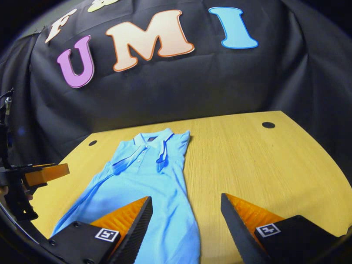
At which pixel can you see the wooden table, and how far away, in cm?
(275,170), 26.2 cm

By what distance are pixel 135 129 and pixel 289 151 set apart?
65.8 cm

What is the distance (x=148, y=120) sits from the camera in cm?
68.0

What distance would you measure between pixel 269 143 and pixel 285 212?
0.254m

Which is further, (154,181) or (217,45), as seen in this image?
(217,45)

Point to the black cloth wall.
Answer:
(176, 87)

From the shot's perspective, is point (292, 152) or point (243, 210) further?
point (292, 152)

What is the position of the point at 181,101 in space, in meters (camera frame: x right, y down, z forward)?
(0.024, -0.154, 0.605)

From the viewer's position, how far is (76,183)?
1.232 ft

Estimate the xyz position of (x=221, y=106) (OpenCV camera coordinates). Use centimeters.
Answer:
(20.2, -13.3, 59.3)

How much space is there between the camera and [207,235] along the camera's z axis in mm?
176

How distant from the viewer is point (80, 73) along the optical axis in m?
0.510

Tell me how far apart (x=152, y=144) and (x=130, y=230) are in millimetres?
431

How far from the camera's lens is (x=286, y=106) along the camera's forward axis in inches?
21.23

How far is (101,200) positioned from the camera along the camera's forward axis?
0.296m

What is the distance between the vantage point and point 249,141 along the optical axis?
0.397 m

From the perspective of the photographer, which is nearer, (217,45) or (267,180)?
(267,180)

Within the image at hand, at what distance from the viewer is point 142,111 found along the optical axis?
65.5 centimetres

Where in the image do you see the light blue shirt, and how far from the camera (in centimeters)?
[161,216], 23.4 centimeters

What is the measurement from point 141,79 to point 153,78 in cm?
5.4
